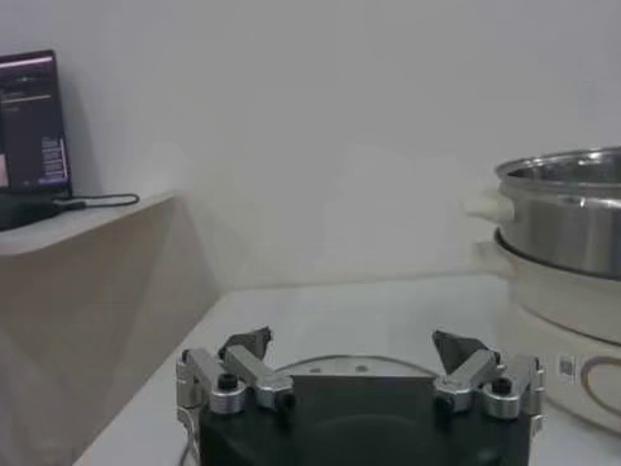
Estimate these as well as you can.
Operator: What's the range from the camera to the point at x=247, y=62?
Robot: 70.4 centimeters
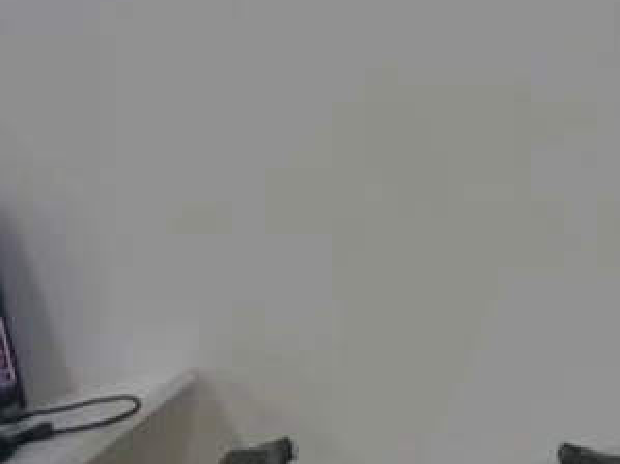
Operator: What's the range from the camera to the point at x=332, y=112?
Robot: 69.6 centimeters
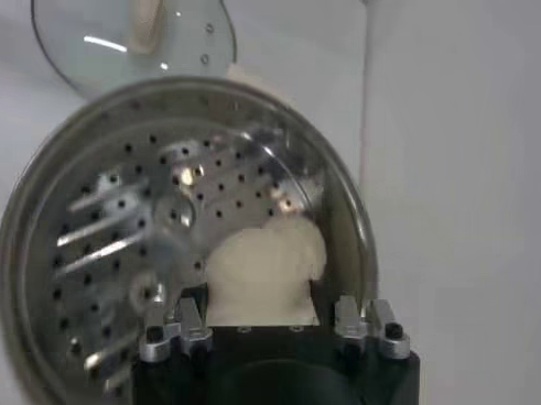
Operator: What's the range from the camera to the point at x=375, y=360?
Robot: 15.1 centimeters
